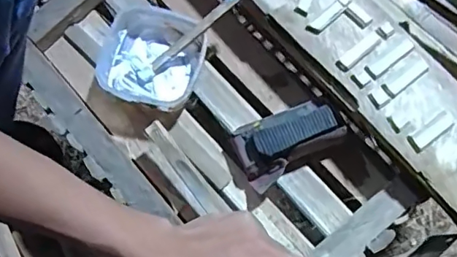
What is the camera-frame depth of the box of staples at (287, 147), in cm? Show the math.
Edge pixels: (240, 170), (333, 110)
True span across the line of sight ≈ 10.2 cm
Span in pixels = √((333 − 240)² + (170 − 110)²) = 111 px
Focal length ≈ 500 px
Distance from the camera = focal length × true span / span in pixels = 500 × 10.2 / 111 = 45.9 cm
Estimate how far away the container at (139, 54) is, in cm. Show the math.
Edge pixels: (103, 41), (199, 73)
True span across the line of sight ≈ 10.0 cm
Span in pixels = √((199 − 103)² + (73 − 41)²) = 101 px
Distance from the camera = focal length × true span / span in pixels = 500 × 10.0 / 101 = 49.5 cm
